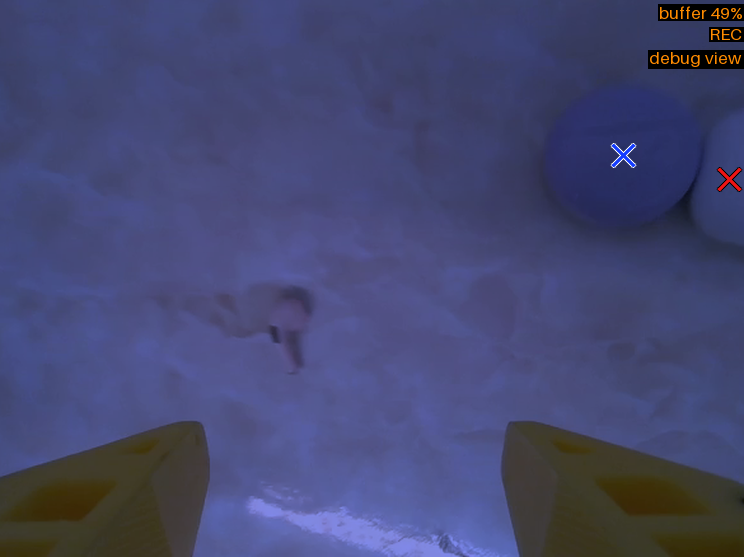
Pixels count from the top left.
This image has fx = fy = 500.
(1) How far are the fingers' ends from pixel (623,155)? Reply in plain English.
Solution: Measured from the fingertips, pixel (623,155) is 136 mm away.
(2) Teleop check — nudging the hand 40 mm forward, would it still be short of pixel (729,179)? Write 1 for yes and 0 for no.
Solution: 1
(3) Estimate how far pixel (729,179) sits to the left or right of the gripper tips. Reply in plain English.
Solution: The side offset from the fingertips to pixel (729,179) works out to 120 mm right.
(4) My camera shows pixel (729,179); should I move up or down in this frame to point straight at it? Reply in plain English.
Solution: Aiming the end effector at pixel (729,179) requires, in the camera image, a move up.
